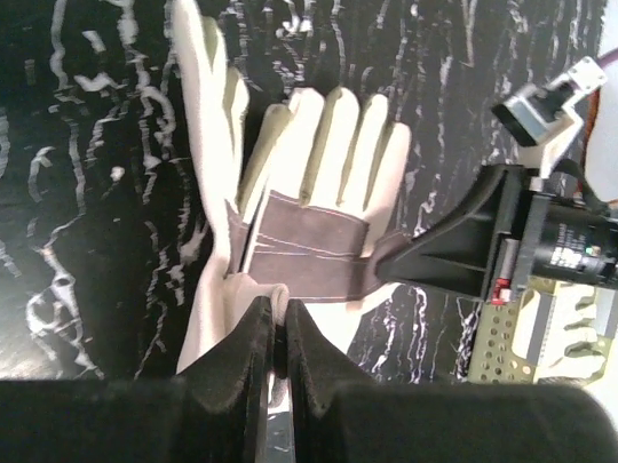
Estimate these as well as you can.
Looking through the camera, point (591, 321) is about 27 inches away.
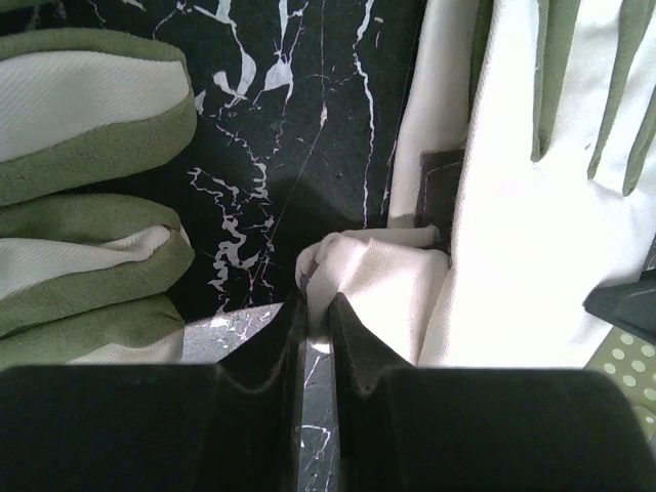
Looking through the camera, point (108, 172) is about 4 inches away.
